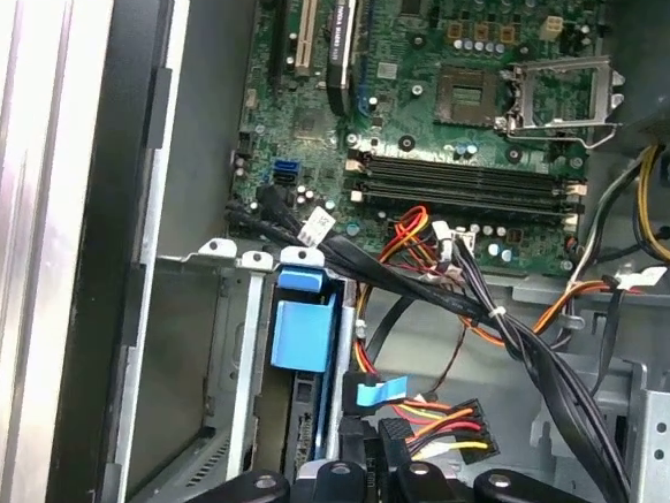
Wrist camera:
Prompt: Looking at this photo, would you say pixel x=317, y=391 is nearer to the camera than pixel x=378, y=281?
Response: yes

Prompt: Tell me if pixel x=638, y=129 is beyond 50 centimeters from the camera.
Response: no

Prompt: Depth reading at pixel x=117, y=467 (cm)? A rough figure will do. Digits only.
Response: 17

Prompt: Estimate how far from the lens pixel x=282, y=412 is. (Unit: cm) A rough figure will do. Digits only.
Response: 18

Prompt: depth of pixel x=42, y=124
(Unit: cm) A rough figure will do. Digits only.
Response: 36

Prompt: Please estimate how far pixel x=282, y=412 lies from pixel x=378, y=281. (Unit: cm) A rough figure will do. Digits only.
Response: 10

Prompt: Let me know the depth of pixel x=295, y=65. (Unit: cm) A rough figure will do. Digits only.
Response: 32

